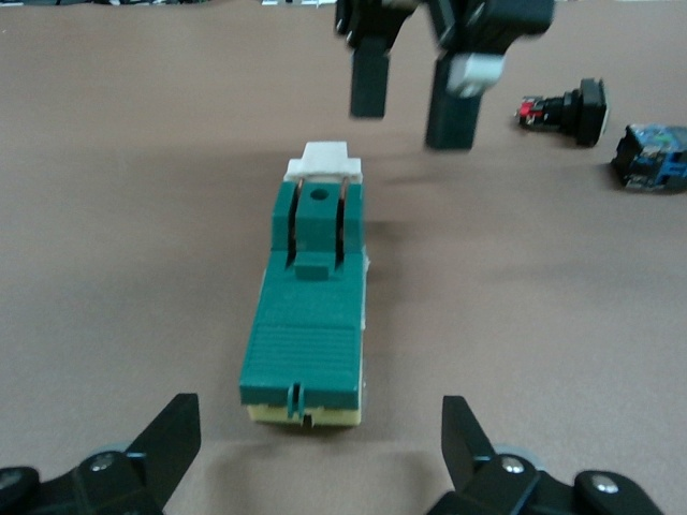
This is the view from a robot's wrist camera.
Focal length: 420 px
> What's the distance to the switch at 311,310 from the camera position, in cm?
16.7 centimetres
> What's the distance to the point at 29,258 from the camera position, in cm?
23.2 centimetres
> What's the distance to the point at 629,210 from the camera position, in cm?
26.1 centimetres
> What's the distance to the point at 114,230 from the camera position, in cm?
24.9 centimetres
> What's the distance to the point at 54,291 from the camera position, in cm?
21.4 centimetres
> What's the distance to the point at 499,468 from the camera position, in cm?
10.3 centimetres
